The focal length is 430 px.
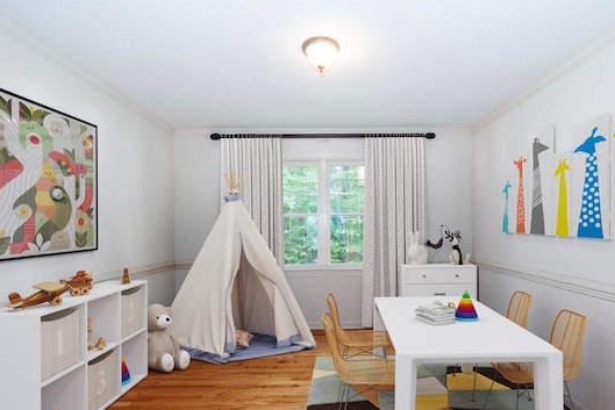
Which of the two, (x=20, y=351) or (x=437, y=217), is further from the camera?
(x=437, y=217)

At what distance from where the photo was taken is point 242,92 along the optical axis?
383cm

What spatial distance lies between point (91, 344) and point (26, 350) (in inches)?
29.1

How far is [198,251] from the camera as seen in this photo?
17.2 feet

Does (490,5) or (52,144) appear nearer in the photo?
(490,5)

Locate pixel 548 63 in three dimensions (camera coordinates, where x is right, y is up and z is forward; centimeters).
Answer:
(174, 102, 306)

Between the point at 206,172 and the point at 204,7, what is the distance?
3053 mm

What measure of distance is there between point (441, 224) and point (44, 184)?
4079mm

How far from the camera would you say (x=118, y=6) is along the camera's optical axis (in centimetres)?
237

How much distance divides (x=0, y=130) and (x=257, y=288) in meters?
2.89

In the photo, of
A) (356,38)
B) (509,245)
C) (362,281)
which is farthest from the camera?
(362,281)

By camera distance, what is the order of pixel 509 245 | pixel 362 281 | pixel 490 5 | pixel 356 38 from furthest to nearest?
pixel 362 281 > pixel 509 245 > pixel 356 38 > pixel 490 5

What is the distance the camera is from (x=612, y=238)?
248 centimetres

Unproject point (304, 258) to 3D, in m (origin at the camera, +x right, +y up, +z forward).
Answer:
(-0.04, -0.67, 5.28)

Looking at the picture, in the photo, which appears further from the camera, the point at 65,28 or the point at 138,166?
the point at 138,166

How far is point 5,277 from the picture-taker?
100 inches

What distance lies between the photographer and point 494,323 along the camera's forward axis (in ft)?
8.32

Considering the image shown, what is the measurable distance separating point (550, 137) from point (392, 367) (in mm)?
2113

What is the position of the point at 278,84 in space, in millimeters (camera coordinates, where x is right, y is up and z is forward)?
(-239, 1006, 3619)

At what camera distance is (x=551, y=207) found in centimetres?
316

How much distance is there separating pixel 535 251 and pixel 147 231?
3.69m

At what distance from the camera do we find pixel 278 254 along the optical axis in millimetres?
5036

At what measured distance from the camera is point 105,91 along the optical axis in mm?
3653
